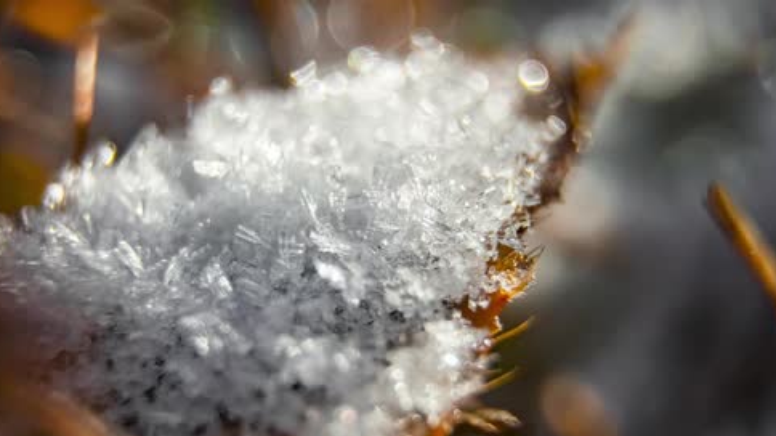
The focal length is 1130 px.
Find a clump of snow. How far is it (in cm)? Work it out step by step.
Pixel: (287, 268)
Edge pixels: (52, 369), (552, 138)
Span in the image = √((552 − 52)² + (369 − 138)²) = 551 px
Physical span ≈ 2.8 cm
Distance from the camera = focal length × physical span ÷ span in the image = 1130 × 2.8 ÷ 551 = 5.7 cm
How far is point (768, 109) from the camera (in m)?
0.10
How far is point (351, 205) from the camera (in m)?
0.06
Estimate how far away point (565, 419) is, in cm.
9.0
